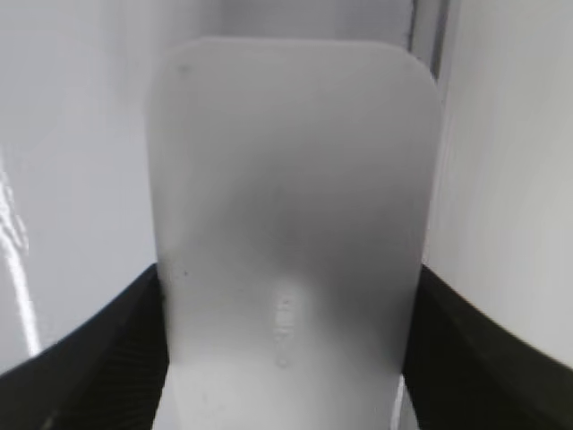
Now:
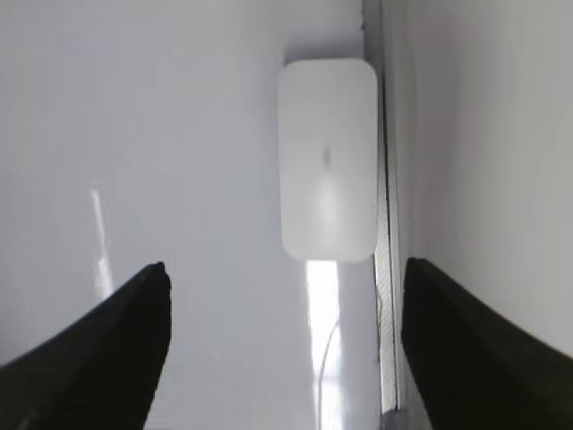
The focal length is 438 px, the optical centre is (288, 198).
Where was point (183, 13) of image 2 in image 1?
out of view
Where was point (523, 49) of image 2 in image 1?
out of view
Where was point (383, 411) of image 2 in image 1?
out of view
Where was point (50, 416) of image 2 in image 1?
on the gripper
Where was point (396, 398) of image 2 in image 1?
out of view
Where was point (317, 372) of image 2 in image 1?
out of view
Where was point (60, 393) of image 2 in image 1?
on the gripper
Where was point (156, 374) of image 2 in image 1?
on the gripper
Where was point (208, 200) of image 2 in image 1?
hidden
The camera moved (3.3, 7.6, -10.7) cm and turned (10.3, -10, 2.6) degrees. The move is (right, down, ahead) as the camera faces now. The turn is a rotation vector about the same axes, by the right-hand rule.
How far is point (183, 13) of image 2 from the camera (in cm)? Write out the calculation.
Same point in image 1: out of view, so can't triangulate
Depth by eye ≈ 30.9 cm
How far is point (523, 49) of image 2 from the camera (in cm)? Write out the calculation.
Same point in image 1: out of view, so can't triangulate
Depth by eye ≈ 28.6 cm
